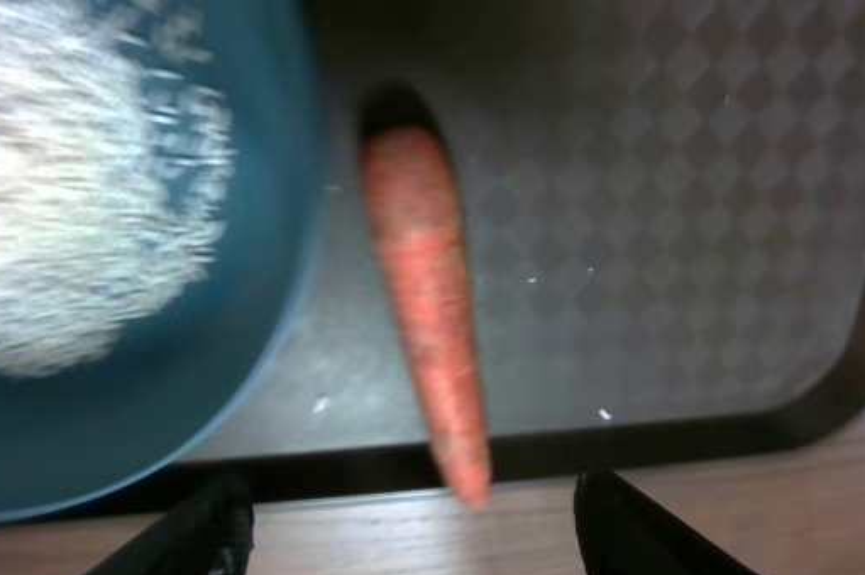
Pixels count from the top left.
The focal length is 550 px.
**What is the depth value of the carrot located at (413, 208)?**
15.8 cm

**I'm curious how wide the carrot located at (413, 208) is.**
2.2 cm

